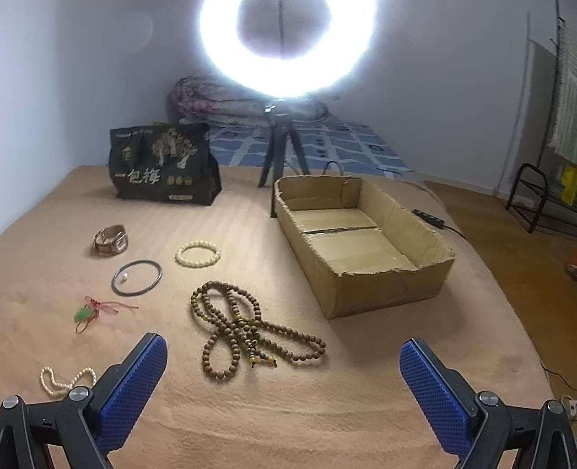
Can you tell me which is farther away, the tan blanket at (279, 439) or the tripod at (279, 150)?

the tripod

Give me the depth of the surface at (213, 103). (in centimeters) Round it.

~114cm

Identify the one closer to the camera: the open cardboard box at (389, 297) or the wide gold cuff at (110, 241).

the open cardboard box

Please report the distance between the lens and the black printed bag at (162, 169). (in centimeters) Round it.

~49cm

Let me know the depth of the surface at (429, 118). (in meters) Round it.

~1.56m

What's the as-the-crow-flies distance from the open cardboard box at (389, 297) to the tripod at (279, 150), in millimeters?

~310mm

